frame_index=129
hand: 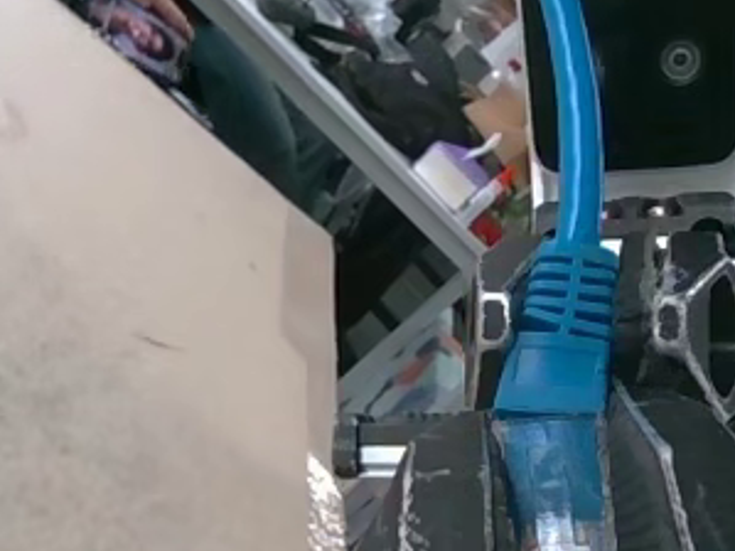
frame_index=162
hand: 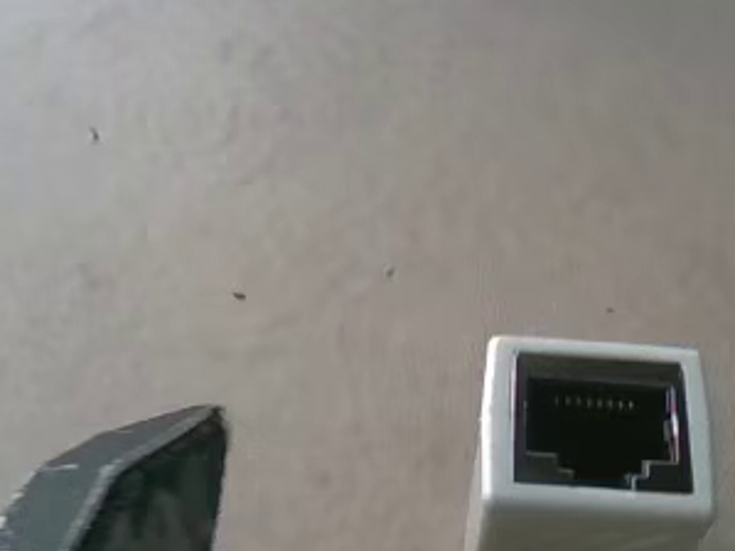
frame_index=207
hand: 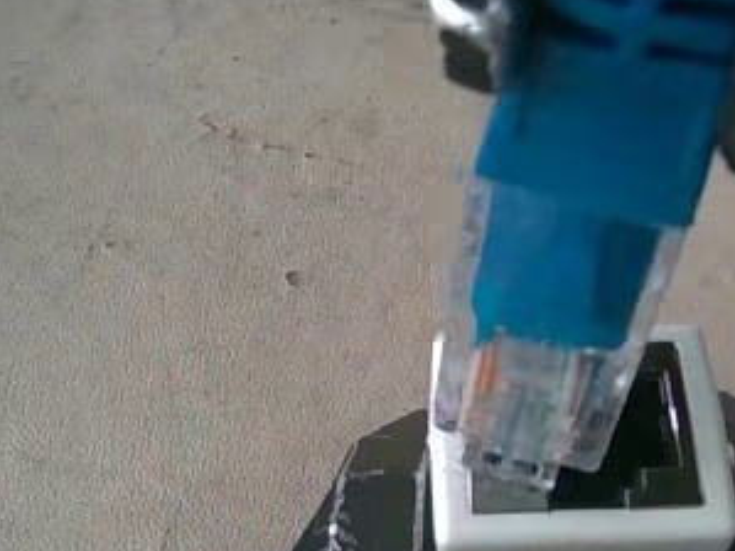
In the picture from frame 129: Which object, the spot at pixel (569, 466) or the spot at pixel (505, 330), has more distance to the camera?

In terms of distance to the camera, between the spot at pixel (569, 466) and the spot at pixel (505, 330) the larger belongs to the spot at pixel (505, 330).

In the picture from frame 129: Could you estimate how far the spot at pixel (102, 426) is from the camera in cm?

The camera sees the spot at pixel (102, 426) at a depth of 35.2 centimeters.

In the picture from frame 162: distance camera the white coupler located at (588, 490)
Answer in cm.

Along the camera's viewing axis, the white coupler located at (588, 490) is 8.0 centimeters out.

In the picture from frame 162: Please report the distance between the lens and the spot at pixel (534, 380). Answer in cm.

The spot at pixel (534, 380) lies at roughly 9.0 centimeters from the camera.

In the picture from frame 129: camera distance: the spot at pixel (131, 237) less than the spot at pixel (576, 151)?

no

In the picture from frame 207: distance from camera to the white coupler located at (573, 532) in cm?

The z-distance from the camera to the white coupler located at (573, 532) is 6.7 centimeters.

